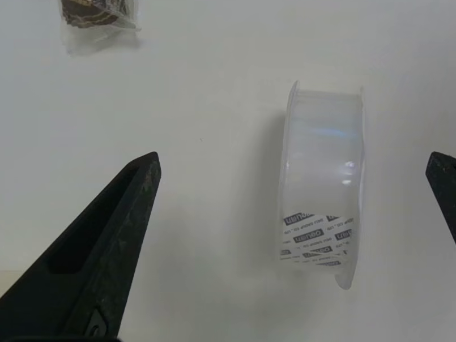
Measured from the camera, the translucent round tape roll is 0.154 m away.
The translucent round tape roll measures 0.034 m across.
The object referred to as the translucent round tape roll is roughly 0.085 m long.
